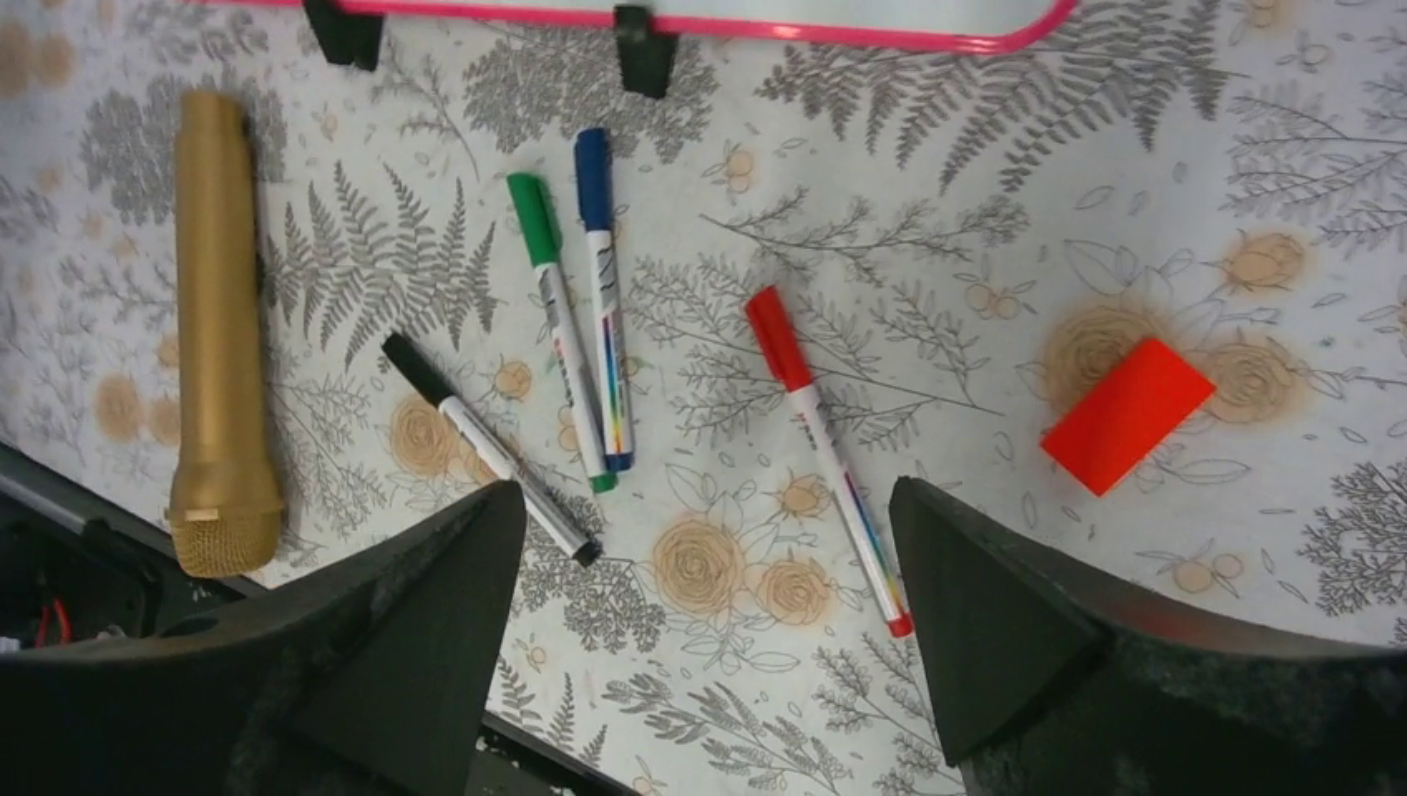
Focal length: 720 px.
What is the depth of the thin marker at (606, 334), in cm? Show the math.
Actual size ≈ 14.1 cm
Endpoints: (589, 130), (618, 472)
Size in the image = √((618 − 589)² + (472 − 130)²) = 343 px
Distance from the camera = focal length × actual size / size in the image = 720 × 14.1 / 343 = 29.6 cm
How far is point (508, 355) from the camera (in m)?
0.323
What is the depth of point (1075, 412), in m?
0.242
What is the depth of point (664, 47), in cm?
27.6
